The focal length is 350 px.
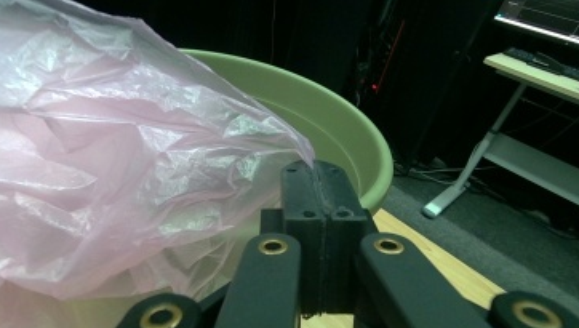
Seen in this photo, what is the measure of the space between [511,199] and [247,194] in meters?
2.18

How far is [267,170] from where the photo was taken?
5.74 inches

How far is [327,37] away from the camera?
1493 millimetres

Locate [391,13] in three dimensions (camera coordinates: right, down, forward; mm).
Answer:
(538, -798, 1850)

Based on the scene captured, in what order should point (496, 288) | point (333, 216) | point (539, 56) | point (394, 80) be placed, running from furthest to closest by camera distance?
point (394, 80), point (539, 56), point (496, 288), point (333, 216)

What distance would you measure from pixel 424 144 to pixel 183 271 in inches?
70.63

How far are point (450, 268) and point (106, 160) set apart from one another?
17.36 inches

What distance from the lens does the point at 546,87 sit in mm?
1215

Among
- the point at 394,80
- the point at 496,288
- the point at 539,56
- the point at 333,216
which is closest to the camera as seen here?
the point at 333,216

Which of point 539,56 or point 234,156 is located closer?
point 234,156

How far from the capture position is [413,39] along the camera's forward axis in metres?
1.79

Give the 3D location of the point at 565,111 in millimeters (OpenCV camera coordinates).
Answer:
(1295, -248, 1648)

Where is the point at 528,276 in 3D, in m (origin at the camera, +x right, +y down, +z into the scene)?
(1.010, 0.474, 1.479)

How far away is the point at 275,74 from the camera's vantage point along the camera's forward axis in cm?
30.4

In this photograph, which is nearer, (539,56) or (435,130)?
(539,56)

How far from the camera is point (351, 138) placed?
0.870 feet

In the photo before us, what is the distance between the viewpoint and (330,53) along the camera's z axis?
1.53 m

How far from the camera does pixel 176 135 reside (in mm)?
141

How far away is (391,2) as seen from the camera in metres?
1.80

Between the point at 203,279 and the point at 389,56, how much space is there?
203.0 cm

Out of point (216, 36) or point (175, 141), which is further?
point (216, 36)

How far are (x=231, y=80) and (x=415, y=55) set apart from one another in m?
1.68

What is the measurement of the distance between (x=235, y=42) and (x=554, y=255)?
1754 mm
